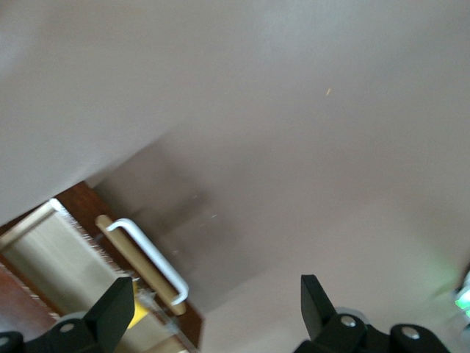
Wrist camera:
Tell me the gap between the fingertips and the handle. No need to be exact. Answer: 303 mm
